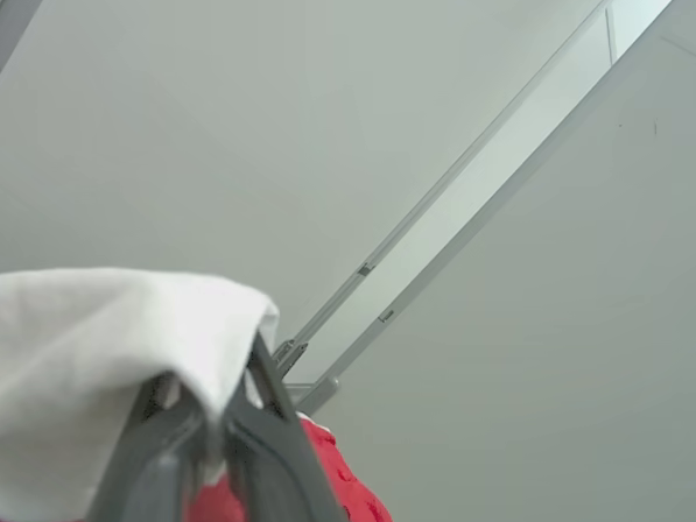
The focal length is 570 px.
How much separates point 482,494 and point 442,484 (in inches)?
3.13

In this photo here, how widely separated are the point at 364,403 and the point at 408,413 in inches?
4.18

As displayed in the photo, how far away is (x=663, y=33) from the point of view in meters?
1.249

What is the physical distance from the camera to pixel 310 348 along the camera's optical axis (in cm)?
154.4

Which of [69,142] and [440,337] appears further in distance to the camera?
[440,337]

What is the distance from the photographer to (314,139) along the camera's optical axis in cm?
104.4

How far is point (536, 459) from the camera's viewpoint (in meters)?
1.183

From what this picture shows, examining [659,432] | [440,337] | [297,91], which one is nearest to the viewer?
[297,91]

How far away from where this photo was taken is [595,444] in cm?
115.1

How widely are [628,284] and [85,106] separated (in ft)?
3.331

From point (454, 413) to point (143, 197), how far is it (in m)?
0.793

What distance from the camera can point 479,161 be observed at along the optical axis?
1.438 m

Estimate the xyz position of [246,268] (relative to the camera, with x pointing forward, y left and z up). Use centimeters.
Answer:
(114.5, 20.6, -1.6)

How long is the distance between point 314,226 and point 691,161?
2.307 ft

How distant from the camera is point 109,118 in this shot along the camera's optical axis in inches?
29.09

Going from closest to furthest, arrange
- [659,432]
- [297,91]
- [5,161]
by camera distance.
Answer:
[5,161] < [297,91] < [659,432]

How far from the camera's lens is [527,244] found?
1271 mm

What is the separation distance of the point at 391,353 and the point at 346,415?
7.13 inches

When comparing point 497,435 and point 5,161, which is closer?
point 5,161

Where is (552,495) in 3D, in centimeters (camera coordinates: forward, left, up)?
(116.0, -38.6, -45.3)

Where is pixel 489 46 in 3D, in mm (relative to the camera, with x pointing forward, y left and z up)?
(1212, -268, 421)

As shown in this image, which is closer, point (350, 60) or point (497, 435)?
point (350, 60)

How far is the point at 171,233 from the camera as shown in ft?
3.122
